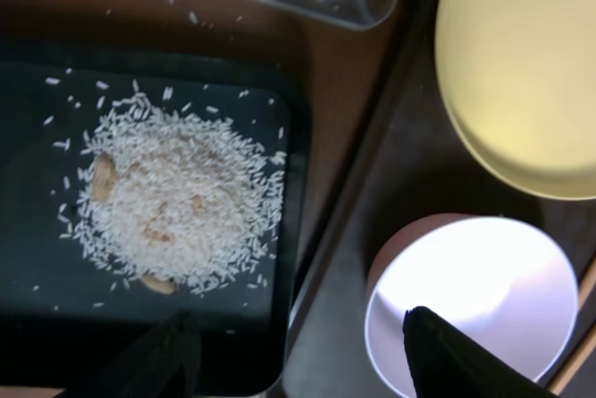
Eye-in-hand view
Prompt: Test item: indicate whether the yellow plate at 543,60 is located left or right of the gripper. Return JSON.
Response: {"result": "right"}

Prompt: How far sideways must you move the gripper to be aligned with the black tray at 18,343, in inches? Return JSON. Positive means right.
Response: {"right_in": -7.2}

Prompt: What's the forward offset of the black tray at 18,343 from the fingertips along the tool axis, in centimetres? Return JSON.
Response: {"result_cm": 9.6}

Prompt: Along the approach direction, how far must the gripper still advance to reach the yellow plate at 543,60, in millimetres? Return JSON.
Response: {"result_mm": 154}

